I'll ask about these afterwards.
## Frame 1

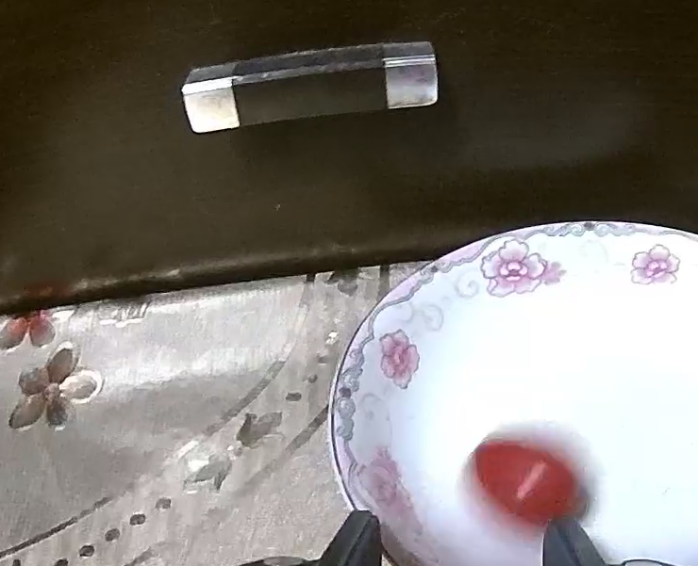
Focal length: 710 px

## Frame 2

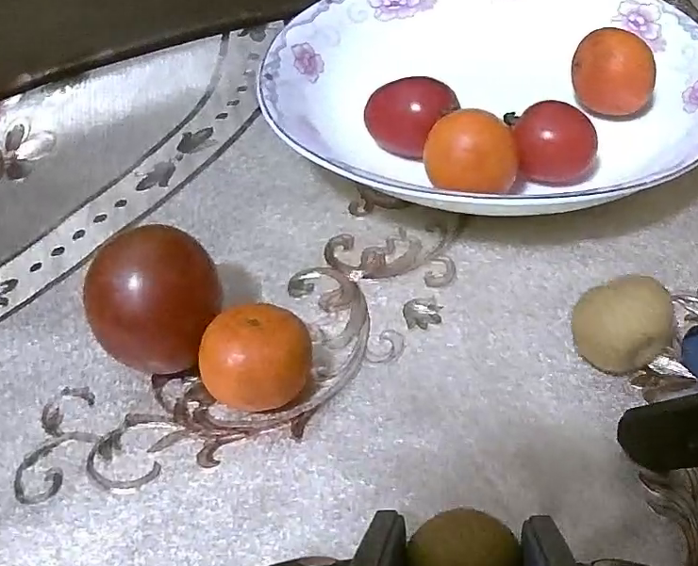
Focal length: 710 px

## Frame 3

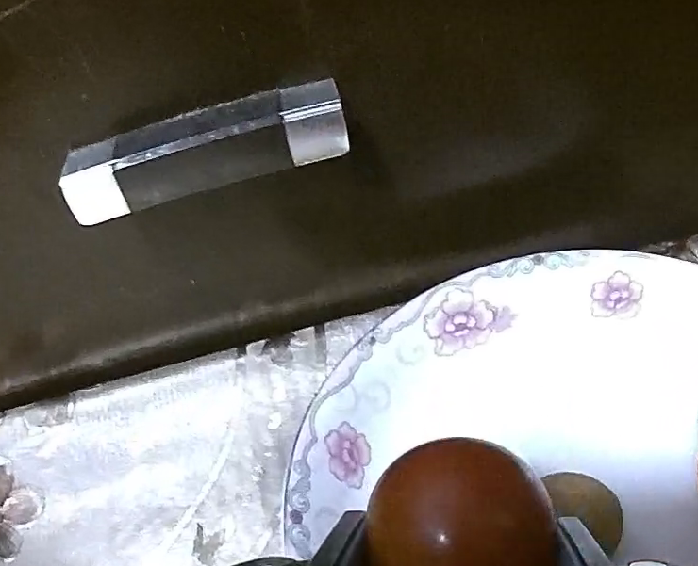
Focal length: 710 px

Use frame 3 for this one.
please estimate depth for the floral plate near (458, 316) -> Roughly 23.4 centimetres
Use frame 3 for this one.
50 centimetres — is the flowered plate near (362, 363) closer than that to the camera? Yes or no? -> Yes
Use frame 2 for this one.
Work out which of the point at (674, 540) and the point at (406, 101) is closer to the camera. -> The point at (674, 540)
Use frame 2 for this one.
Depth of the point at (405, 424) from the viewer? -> Roughly 18.4 centimetres
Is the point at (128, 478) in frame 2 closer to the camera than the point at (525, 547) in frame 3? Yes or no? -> No
